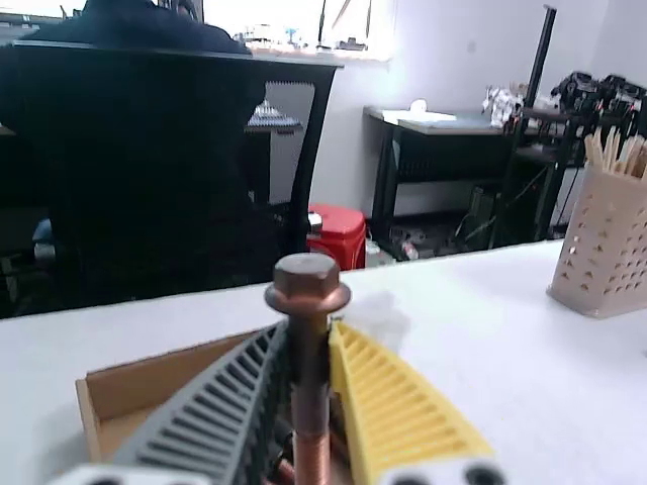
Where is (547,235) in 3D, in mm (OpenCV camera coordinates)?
(937, -25, 1928)

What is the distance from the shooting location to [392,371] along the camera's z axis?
10.2cm

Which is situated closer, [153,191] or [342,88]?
[153,191]

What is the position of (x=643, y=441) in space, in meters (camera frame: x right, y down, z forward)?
(0.234, 0.147, 0.333)

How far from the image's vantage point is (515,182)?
197.7 centimetres

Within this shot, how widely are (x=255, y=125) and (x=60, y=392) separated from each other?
49.9 centimetres

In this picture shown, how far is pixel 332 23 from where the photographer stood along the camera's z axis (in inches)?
77.34

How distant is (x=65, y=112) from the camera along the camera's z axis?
2.062 ft

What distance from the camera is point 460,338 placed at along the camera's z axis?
446 millimetres

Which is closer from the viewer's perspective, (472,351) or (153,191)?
(472,351)

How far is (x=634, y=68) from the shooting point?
7.038 feet

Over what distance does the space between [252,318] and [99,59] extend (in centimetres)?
41.9

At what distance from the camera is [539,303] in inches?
20.42

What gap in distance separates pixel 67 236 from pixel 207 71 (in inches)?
13.36

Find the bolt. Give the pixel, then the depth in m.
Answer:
(305,304), 0.112 m

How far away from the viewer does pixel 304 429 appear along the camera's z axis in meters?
0.126

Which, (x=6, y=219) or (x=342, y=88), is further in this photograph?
(x=342, y=88)

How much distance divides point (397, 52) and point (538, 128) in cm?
70.1
